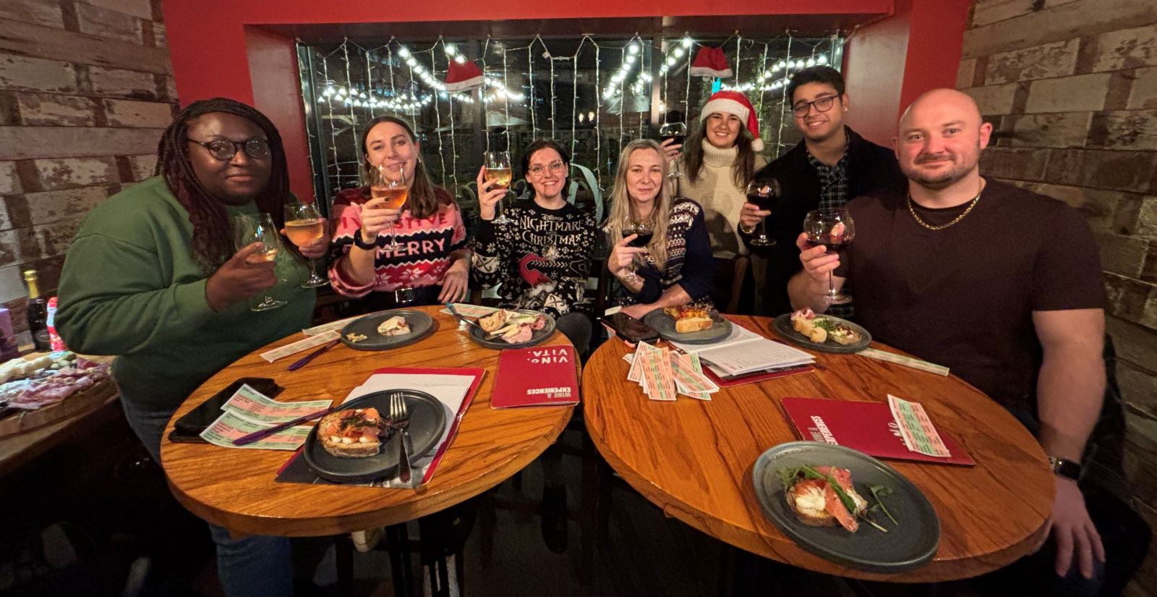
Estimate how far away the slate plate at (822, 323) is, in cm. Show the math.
Edges: (772, 322), (871, 342)
True size: about 32.5 cm
Apparent size = sqrt((871 - 772)^2 + (342 - 322)^2) = 101 px
Focal length: about 490 px
Distance = focal length * true size / apparent size = 490 * 32.5 / 101 = 157.7 cm
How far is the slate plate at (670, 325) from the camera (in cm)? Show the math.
Edges: (642, 320), (732, 327)
True size: about 30.5 cm
Apparent size = sqrt((732 - 642)^2 + (327 - 320)^2) = 90 px
Distance = focal length * true size / apparent size = 490 * 30.5 / 90 = 166.1 cm
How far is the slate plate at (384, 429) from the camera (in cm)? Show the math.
Edges: (311, 470), (439, 400)
True size: about 30.4 cm
Apparent size = sqrt((439 - 311)^2 + (470 - 400)^2) = 146 px
Distance = focal length * true size / apparent size = 490 * 30.4 / 146 = 102.0 cm
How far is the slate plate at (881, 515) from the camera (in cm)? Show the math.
Edges: (751, 469), (940, 542)
True size: about 34.6 cm
Apparent size = sqrt((940 - 751)^2 + (542 - 469)^2) = 203 px
Distance = focal length * true size / apparent size = 490 * 34.6 / 203 = 83.5 cm
